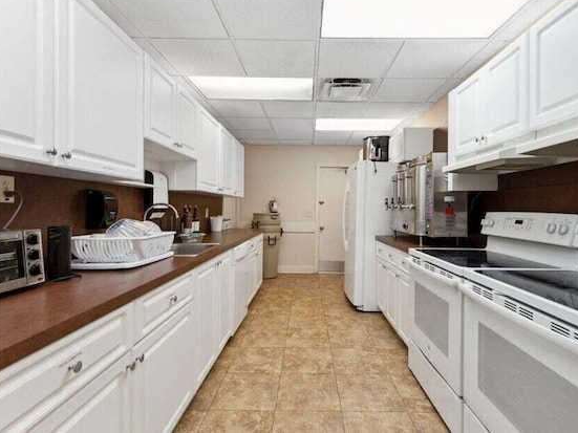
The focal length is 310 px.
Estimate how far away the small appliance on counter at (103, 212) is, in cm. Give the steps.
Edges: (101, 190), (101, 230)
Actual size ≈ 23.1 cm
Apparent size = 230 - 190 = 40 px
Distance = focal length · actual size / apparent size = 310 · 23.1 / 40 = 179.0 cm
